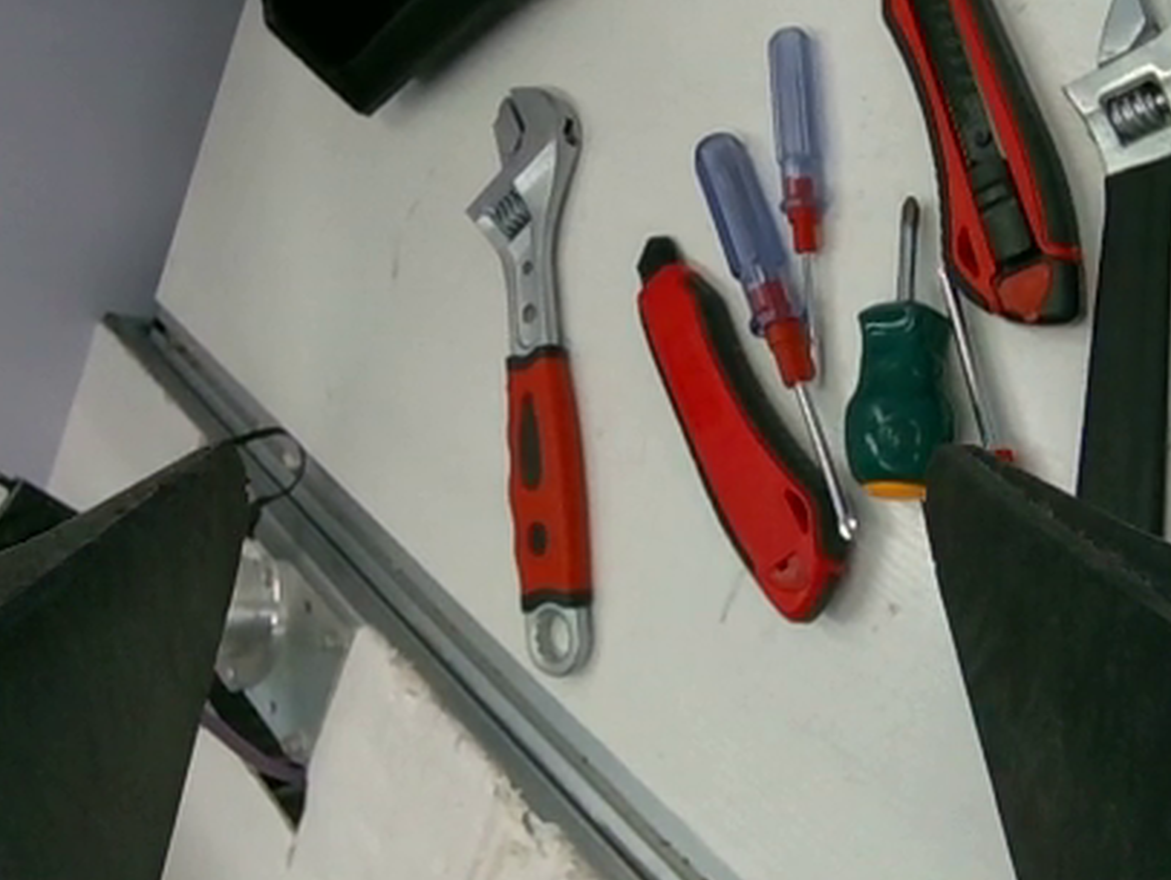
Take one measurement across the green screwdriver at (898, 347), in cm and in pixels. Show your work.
Real size ~ 2.5 cm
Edges: (863, 347), (947, 347)
Size in pixels = 947 - 863 = 84 px
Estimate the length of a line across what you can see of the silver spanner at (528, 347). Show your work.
Real size ~ 25.0 cm
Edges: (521, 90), (537, 667)
Size in pixels = sqrt((537 - 521)**2 + (667 - 90)**2) = 577 px
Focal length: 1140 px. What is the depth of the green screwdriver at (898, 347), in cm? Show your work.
Distance = focal length * real size / size in pixels = 1140 * 2.5 / 84 = 33.9 cm
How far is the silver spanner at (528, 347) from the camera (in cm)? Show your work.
Distance = focal length * real size / size in pixels = 1140 * 25.0 / 577 = 49.4 cm
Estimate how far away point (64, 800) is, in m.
0.098
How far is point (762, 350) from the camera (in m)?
0.416
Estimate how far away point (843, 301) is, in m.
0.394
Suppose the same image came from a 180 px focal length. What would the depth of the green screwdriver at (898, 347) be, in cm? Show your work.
Distance = focal length * real size / size in pixels = 180 * 2.5 / 84 = 5.4 cm
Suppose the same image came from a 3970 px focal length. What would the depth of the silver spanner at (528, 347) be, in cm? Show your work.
Distance = focal length * real size / size in pixels = 3970 * 25.0 / 577 = 172.0 cm
